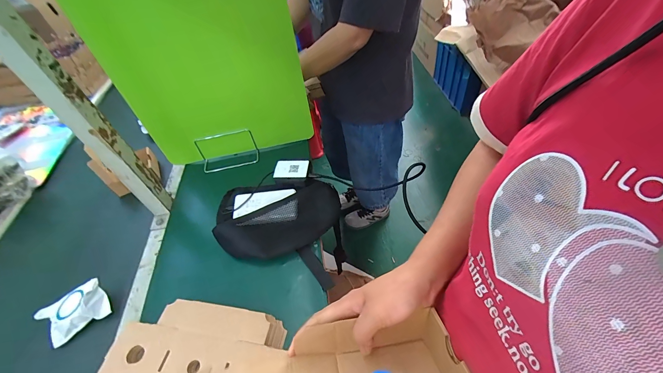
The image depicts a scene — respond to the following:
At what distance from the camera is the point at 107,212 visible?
1075mm

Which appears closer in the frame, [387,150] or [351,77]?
[351,77]

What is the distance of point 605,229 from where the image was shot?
15.9 centimetres

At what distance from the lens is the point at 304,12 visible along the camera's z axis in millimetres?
962

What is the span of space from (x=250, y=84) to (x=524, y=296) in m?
0.53

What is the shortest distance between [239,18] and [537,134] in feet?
1.08

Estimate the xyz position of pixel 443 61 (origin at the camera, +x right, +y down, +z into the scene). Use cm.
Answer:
(75.1, -84.5, 195.0)

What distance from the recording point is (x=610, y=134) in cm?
16.3

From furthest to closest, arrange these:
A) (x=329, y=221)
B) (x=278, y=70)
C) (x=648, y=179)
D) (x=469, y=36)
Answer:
(x=469, y=36) > (x=329, y=221) > (x=278, y=70) > (x=648, y=179)

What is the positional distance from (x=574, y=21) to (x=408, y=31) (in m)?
0.59

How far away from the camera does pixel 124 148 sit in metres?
0.59

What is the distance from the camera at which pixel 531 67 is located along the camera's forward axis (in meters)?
0.26

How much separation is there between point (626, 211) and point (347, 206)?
1.39 meters

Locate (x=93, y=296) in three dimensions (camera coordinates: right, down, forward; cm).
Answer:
(-46.2, 21.4, 56.1)

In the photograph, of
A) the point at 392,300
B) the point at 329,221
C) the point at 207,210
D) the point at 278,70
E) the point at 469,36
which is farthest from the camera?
the point at 469,36

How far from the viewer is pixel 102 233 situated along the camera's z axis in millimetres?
1079

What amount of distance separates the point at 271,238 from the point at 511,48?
1.25 meters

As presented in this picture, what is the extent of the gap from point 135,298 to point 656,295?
2.372ft

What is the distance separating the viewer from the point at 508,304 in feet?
0.69

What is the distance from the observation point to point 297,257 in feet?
1.92

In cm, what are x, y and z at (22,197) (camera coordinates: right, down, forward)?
(-90.6, 3.3, 85.1)

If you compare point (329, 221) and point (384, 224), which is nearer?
point (329, 221)

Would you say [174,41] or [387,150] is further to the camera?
[387,150]
